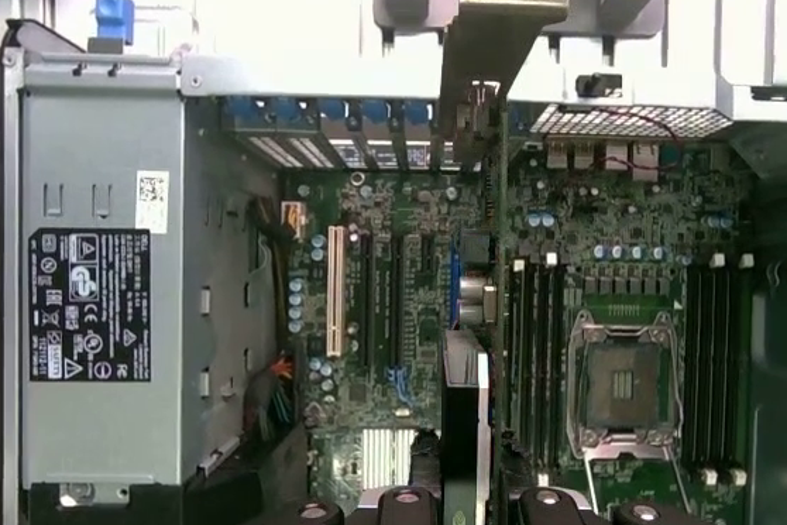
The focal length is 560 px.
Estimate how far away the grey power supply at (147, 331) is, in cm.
23.5
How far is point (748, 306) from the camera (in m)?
0.39
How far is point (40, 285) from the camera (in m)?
0.23
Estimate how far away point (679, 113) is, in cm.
28.0
